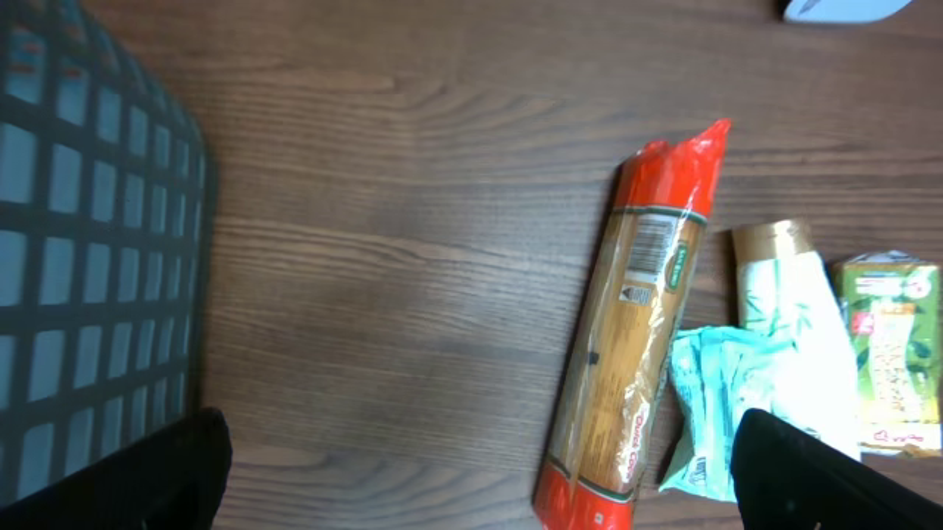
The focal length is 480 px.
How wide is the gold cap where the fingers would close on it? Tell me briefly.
Approximately 2.5 cm.
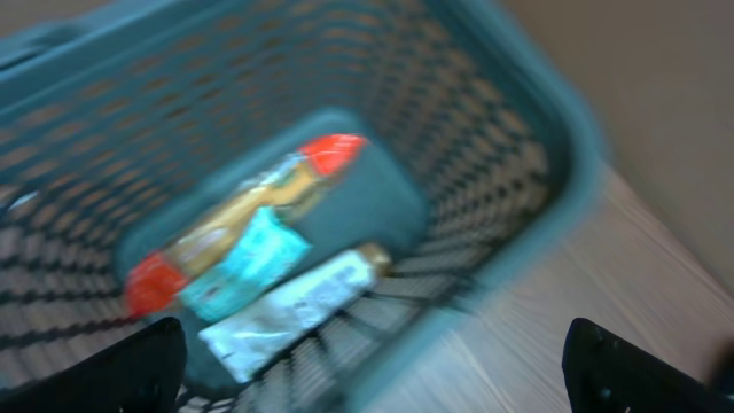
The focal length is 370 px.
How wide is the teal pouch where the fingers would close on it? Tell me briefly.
Approximately 6.0 cm.
